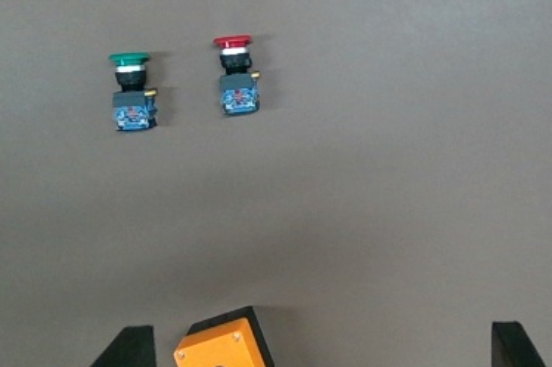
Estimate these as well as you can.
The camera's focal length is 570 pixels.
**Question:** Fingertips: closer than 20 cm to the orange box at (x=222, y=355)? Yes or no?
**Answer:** no

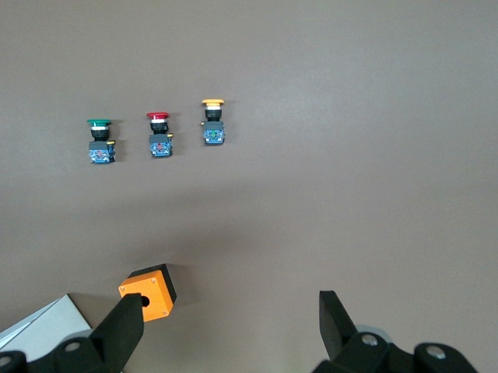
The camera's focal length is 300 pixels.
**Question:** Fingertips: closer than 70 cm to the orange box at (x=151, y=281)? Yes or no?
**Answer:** yes

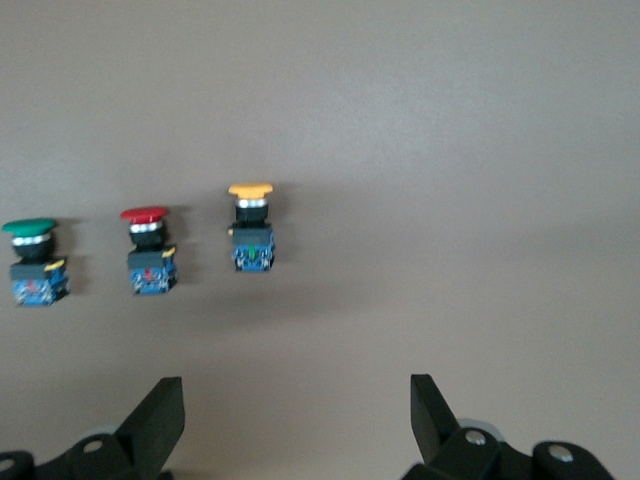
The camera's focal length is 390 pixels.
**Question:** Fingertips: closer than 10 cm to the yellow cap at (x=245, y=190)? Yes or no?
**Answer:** no

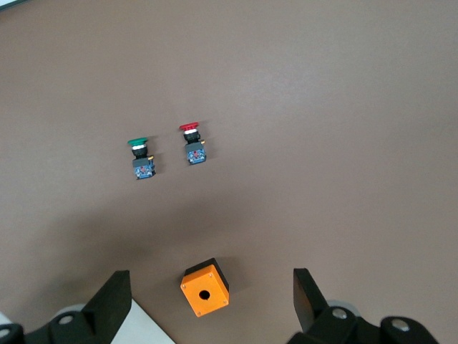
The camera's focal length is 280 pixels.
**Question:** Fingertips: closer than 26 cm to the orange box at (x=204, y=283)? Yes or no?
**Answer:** no

